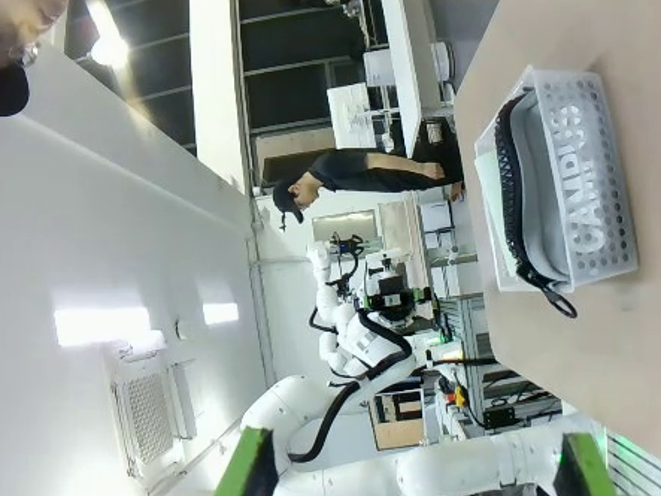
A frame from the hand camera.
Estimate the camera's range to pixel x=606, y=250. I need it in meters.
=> 0.48
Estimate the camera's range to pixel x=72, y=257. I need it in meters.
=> 3.21
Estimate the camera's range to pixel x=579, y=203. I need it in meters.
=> 0.47
